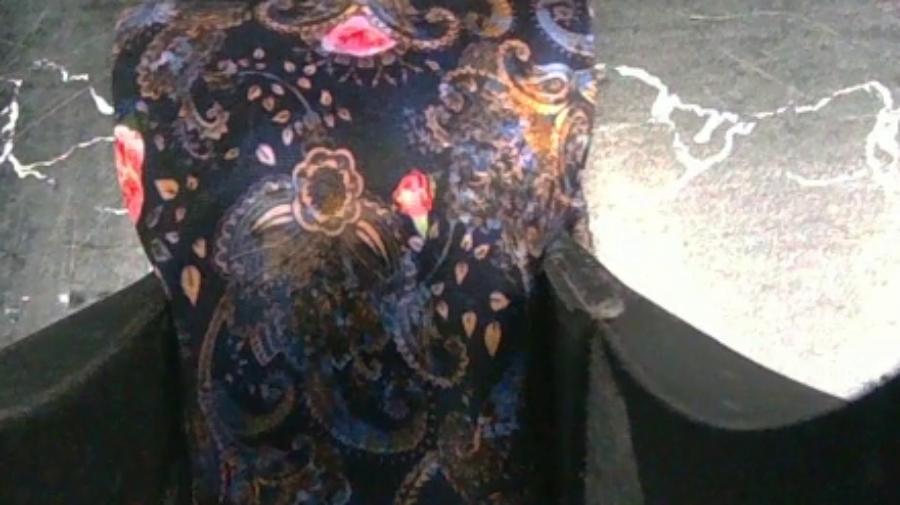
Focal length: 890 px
Q: Compute the depth of the patterned fabric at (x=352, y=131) in camera coordinates.
Options: 109 millimetres | 60 millimetres
A: 109 millimetres
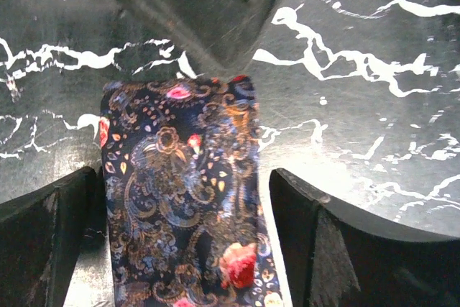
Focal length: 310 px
Q: Compute the depth of the patterned fabric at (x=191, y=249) in camera coordinates.
Options: 58 millimetres | 119 millimetres | 29 millimetres | 244 millimetres
A: 119 millimetres
